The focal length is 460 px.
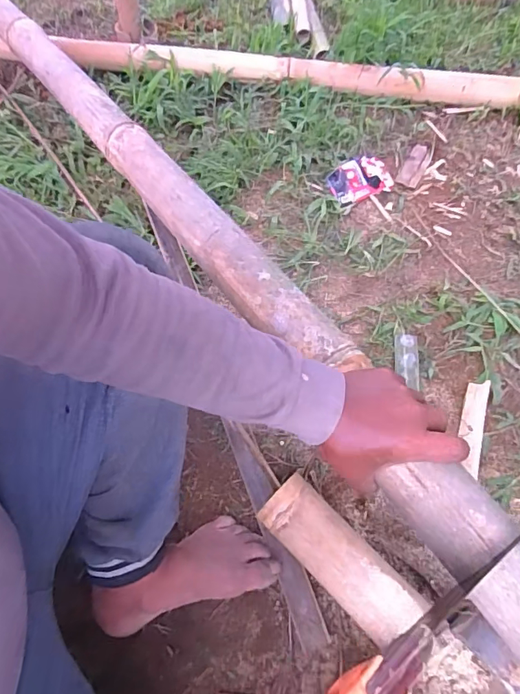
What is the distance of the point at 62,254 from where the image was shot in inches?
10.93

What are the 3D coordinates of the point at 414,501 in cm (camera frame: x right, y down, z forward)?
(13.6, 13.6, 40.5)

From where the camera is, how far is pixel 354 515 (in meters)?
0.618

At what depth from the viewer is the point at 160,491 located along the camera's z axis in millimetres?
486

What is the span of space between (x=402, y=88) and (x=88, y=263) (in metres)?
0.983

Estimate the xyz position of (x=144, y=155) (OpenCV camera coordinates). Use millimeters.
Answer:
(-170, -282, 680)

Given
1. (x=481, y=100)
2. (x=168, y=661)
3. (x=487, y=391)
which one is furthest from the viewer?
(x=481, y=100)

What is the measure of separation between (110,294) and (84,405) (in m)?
0.133

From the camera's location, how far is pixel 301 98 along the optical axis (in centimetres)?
101.8

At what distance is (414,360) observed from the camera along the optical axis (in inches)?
27.91

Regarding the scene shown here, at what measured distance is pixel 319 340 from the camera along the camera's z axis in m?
0.476

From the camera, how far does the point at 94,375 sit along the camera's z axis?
1.126ft

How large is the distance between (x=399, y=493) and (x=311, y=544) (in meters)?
0.146

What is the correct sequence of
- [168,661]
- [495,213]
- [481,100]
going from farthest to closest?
[481,100]
[495,213]
[168,661]

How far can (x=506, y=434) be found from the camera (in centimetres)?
66.5

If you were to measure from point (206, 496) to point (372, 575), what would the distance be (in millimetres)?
242

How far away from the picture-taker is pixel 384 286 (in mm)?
790

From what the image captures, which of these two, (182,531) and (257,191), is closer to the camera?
(182,531)

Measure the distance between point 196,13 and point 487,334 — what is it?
1101mm

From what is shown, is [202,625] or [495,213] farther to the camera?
[495,213]

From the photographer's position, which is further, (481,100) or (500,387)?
(481,100)

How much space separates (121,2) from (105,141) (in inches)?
22.54

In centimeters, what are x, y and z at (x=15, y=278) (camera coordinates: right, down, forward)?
(-13.2, -3.7, 24.9)
